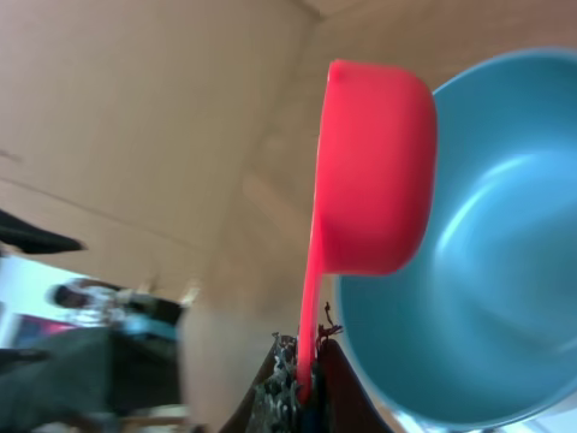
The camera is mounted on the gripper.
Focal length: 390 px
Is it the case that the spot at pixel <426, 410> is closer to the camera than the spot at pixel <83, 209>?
Yes.

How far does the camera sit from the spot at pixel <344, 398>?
6.3 centimetres.

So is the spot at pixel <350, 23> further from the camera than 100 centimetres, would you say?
No.

